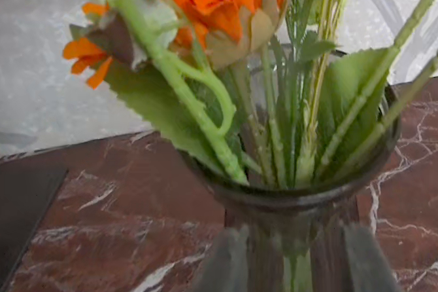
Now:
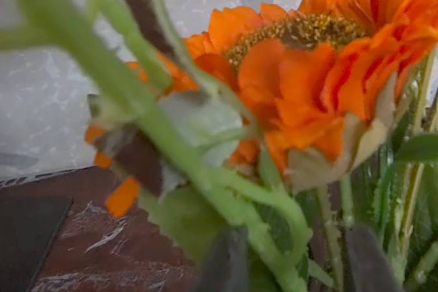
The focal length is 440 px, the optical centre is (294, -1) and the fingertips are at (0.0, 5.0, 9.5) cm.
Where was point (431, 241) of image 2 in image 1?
[332, 134]
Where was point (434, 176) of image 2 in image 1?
[334, 85]
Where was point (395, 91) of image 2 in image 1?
out of view
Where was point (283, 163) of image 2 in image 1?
[204, 45]
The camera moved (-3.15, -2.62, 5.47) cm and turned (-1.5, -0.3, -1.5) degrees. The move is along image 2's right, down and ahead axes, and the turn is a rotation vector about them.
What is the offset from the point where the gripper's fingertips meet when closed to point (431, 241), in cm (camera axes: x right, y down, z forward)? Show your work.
Match in image 1: (332, 134)
Lens distortion: small
With the camera's turn undone = (332, 134) rotated by (1.5, 0.3, 1.5) degrees = (331, 123)
Disparity in y = 123 - 241 = -118 px
Pixels from centre = 123 - (-1) = 124 px
Depth = (focal length * move down - pixels from centre * move ahead) / disparity = (440 * (-2.62) - 124 * 5.47) / (-118) = (-1152.8 - 678.28) / (-118) = -1831.08 / (-118) = 15.5 cm
Right of the camera ~ 4.8 cm
Down from the camera ~ 8.0 cm
From the fingertips = (right, down, depth) - fingertips = (4.8, 8.0, 15.5) - (0.0, 5.0, 9.5) = (4.8, 3.0, 6.0) cm
Would closing now pinch that exact spot? no
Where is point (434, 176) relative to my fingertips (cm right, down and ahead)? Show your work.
Match in image 1: (334, 85)
Lens distortion: small
With the camera's turn undone = (334, 85) rotated by (1.5, 0.3, 1.5) degrees = (334, 74)
Disparity in y = 74 - 176 = -102 px
Pixels from centre = 74 - (-1) = 75 px
Depth = (focal length * move down - pixels from centre * move ahead) / disparity = (440 * (-2.62) - 75 * 5.47) / (-102) = (-1152.8 - 410.25) / (-102) = -1563.05 / (-102) = 15.3 cm
Right of the camera ~ 4.9 cm
Down from the camera ~ 5.8 cm
From the fingertips = (right, down, depth) - fingertips = (4.9, 5.8, 15.3) - (0.0, 5.0, 9.5) = (4.9, 0.8, 5.8) cm
Would closing now pinch that exact spot? no
